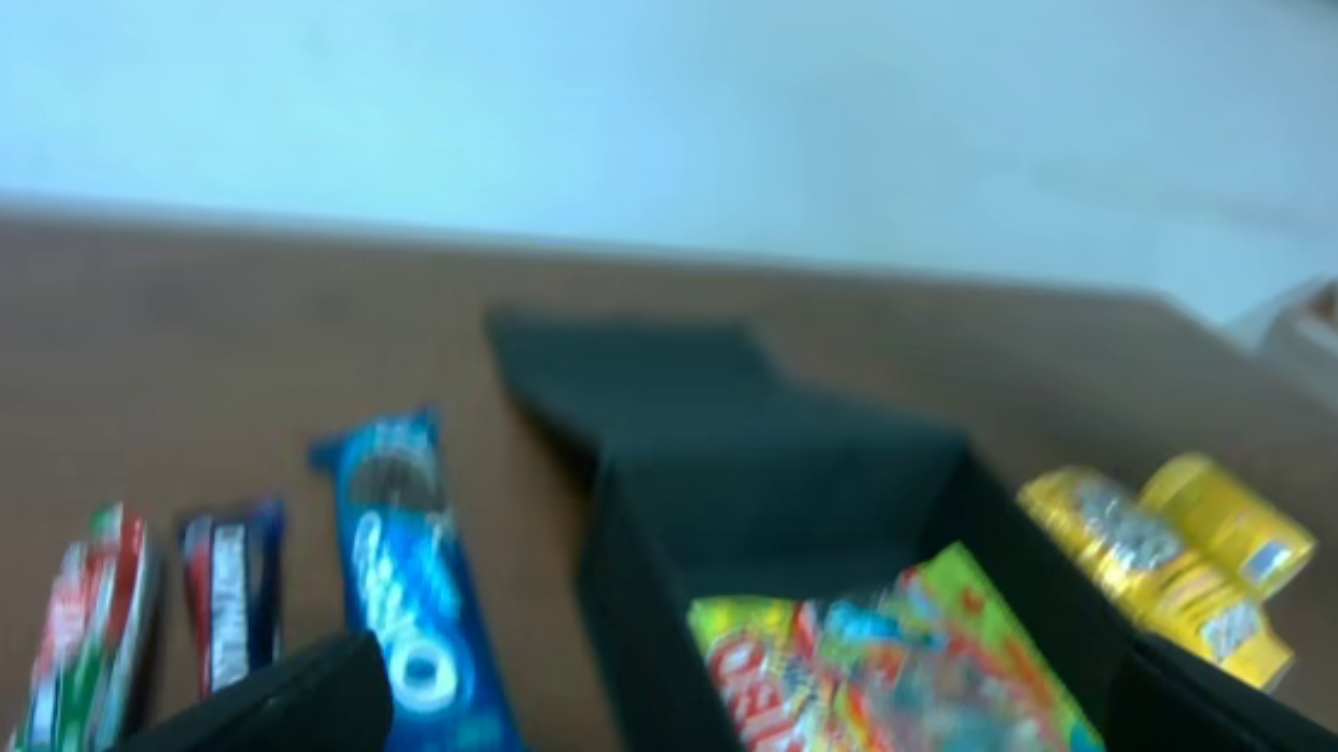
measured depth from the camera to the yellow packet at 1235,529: 0.480 metres
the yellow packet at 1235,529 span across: 0.050 metres
